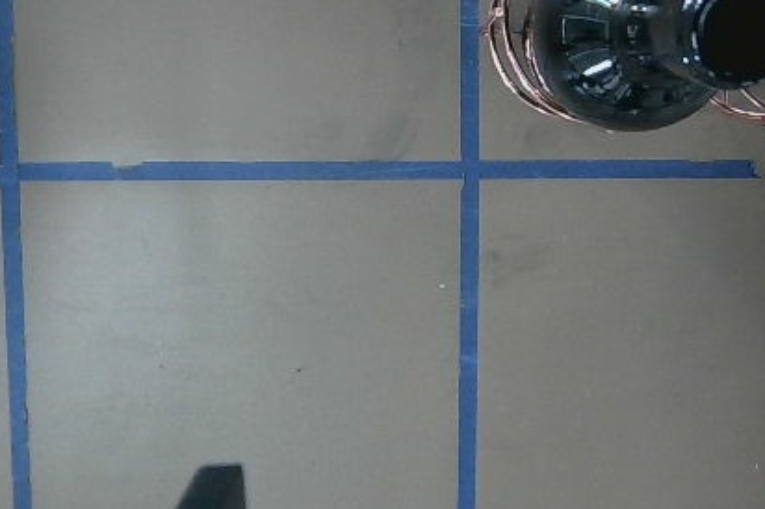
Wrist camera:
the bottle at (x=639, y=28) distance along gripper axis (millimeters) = 107
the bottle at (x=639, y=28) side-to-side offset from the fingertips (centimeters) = right by 5
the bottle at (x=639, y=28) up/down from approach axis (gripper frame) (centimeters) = up by 9
